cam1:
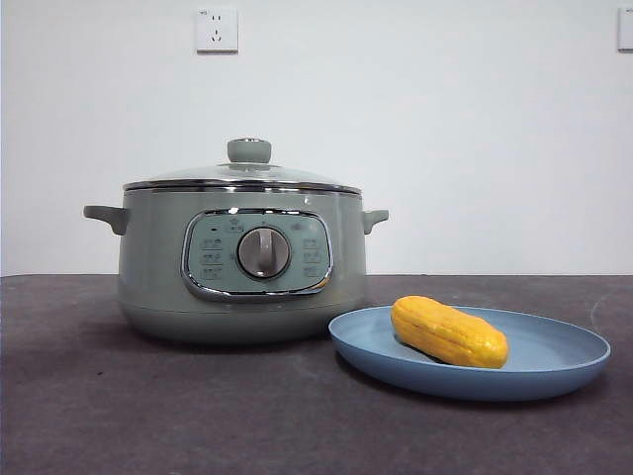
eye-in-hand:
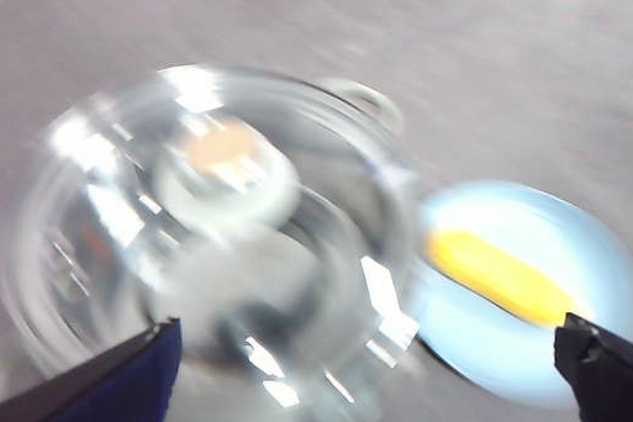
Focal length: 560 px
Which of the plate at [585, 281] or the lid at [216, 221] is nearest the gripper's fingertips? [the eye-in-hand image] the lid
